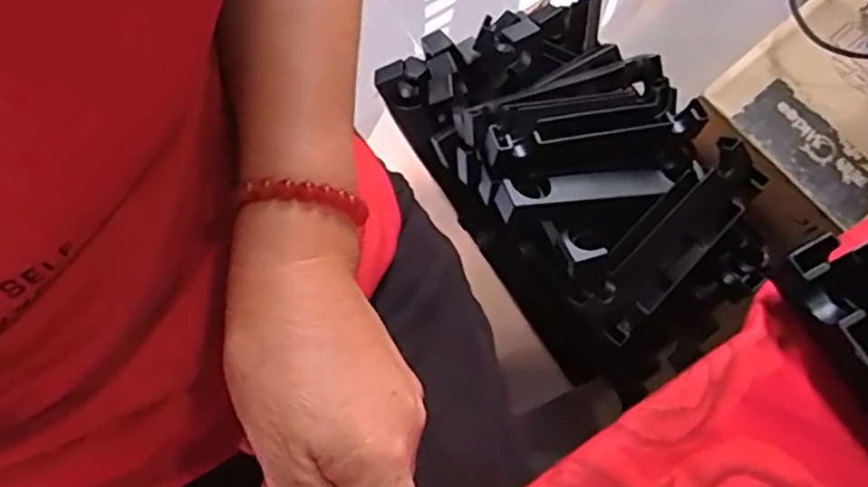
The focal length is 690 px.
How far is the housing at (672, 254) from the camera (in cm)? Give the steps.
Edge pixels: (748, 154), (593, 324)
Actual span ≈ 19.6 cm
Apparent span = √((748 - 593)² + (324 - 154)²) = 230 px
Depth = focal length × actual span / apparent span = 690 × 19.6 / 230 = 58.8 cm
